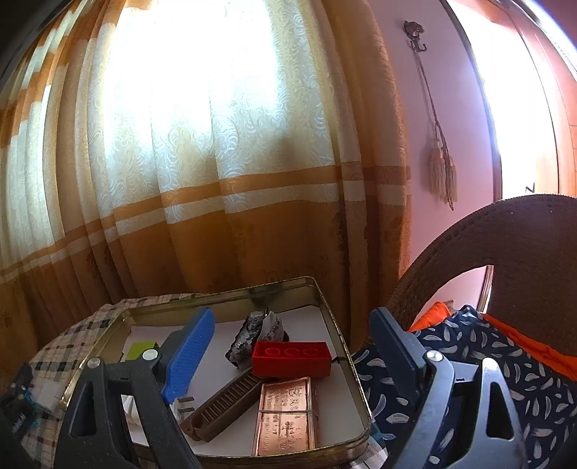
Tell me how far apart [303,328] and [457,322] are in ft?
0.88

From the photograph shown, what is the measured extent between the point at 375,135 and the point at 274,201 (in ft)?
0.77

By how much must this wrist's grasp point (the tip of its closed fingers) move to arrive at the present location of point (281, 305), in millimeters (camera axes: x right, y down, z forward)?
(-13, 34, 141)

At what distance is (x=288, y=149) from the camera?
17.51 inches

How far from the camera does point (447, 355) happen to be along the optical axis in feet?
0.74

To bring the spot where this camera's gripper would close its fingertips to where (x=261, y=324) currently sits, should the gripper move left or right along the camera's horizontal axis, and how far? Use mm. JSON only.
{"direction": "left", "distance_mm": 31}

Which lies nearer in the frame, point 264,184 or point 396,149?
point 396,149

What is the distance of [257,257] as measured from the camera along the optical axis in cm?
43.4

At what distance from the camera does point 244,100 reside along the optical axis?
1.184 feet

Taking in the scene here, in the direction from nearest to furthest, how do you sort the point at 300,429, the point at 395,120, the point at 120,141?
the point at 300,429, the point at 395,120, the point at 120,141

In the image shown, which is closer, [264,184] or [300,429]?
[300,429]

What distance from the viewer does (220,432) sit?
0.12 meters

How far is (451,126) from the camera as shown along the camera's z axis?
1.402 feet

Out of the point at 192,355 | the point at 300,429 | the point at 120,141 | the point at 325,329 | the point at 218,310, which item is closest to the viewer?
the point at 192,355

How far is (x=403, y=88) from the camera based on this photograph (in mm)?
408

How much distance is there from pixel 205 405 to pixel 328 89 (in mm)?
449

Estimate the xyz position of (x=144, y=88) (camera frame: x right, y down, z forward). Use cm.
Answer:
(-34.5, -37.6, 32.8)

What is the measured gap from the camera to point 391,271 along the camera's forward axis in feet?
1.24

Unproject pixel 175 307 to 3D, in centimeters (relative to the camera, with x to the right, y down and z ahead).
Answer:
(-15.2, 7.8, 25.7)

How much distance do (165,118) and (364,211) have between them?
0.44 meters

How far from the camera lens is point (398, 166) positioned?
319mm

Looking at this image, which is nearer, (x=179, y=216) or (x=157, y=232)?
(x=179, y=216)

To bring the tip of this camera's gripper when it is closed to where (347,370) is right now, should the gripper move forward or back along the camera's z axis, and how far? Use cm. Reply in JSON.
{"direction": "forward", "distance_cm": 3.3}

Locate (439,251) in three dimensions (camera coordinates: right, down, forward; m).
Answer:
(0.268, 0.005, 0.337)

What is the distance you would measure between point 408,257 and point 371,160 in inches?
7.53

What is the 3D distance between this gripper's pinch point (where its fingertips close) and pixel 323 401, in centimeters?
9.1

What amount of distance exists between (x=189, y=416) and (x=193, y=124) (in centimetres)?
49.8
